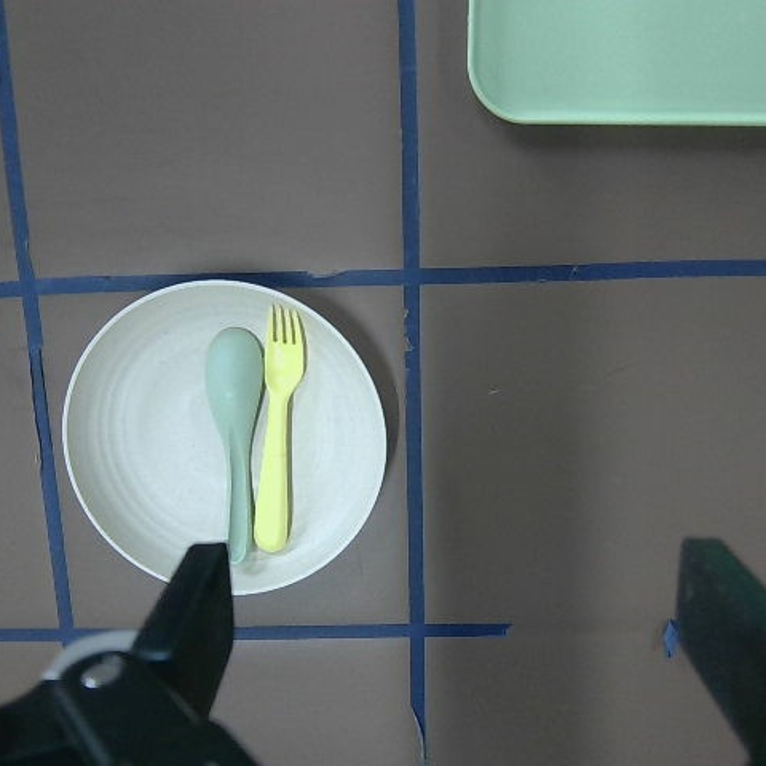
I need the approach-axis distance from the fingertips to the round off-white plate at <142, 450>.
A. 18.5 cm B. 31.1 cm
B. 31.1 cm
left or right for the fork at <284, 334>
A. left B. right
A. left
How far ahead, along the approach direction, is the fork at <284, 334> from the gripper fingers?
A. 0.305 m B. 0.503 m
A. 0.305 m
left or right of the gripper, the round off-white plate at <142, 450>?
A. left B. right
A. left
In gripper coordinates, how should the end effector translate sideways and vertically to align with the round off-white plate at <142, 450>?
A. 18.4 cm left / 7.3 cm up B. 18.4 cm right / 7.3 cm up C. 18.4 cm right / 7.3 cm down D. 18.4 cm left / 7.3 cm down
D. 18.4 cm left / 7.3 cm down
